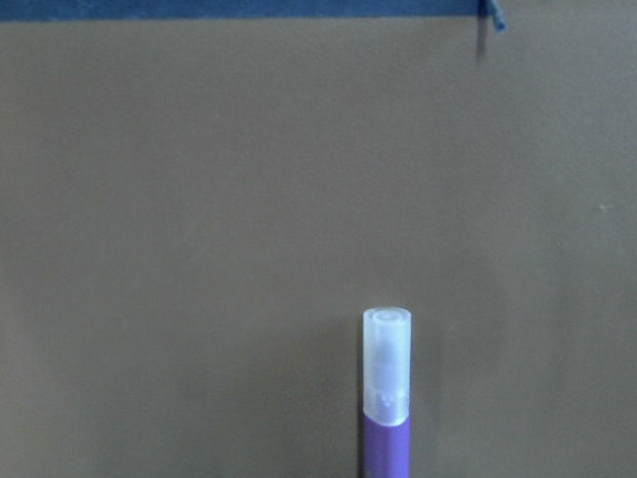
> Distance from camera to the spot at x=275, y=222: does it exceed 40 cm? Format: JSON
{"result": false}
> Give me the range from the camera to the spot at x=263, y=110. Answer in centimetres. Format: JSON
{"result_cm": 14.7}
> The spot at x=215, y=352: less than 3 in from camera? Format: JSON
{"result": false}
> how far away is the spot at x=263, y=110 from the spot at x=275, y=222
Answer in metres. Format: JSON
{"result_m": 0.036}
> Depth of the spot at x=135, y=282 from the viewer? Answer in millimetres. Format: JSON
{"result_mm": 157}
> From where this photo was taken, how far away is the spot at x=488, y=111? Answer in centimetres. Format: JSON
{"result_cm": 14.9}
